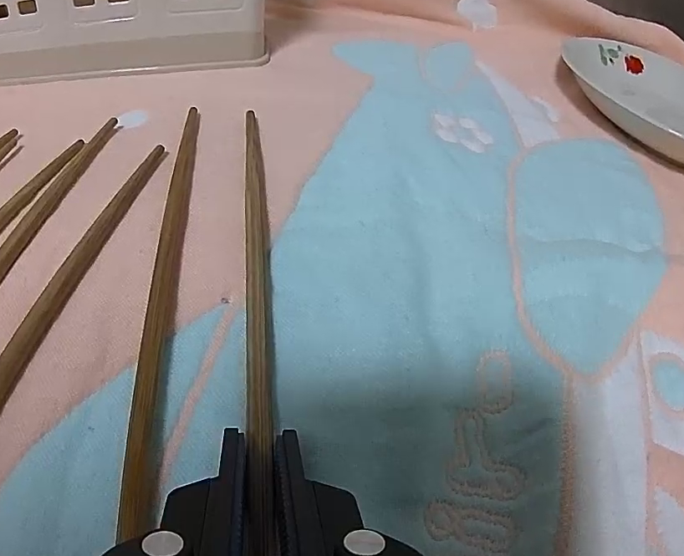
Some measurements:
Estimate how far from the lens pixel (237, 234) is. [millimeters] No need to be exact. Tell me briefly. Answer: It's about 183 mm away.
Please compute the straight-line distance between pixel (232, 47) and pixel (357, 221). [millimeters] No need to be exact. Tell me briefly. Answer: 166 mm
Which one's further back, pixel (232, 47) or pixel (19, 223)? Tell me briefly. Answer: Pixel (232, 47), it's more distant.
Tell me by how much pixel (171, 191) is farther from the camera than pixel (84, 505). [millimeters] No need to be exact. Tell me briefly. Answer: Pixel (171, 191) sits 87 mm further back.
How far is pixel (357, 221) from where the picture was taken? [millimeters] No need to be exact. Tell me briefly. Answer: Roughly 195 mm from the viewpoint.
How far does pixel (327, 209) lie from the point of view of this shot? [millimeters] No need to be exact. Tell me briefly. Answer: Somewhere near 199 mm.
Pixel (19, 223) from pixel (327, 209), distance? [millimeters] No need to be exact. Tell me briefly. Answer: About 120 mm, straight-line.
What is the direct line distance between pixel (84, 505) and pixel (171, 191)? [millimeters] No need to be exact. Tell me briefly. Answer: It's about 126 mm.
